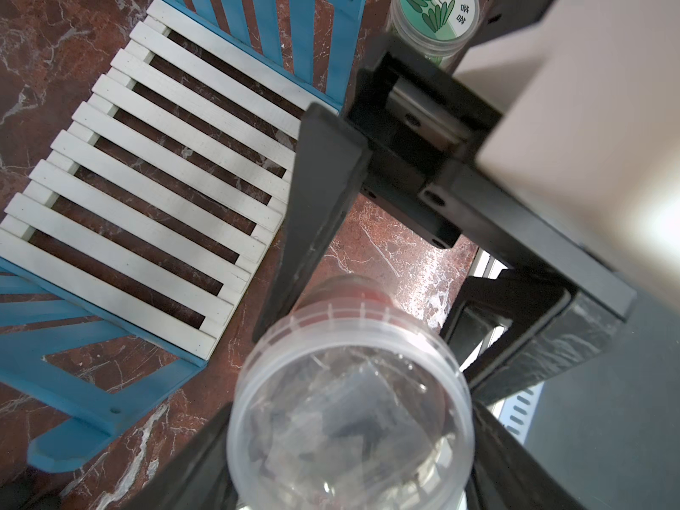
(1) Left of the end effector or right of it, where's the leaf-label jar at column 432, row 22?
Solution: right
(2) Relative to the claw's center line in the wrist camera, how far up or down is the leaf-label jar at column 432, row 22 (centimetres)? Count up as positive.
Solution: +14.7
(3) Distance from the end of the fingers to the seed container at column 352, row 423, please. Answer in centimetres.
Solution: 1.3
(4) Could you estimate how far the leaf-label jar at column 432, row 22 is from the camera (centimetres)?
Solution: 26.2
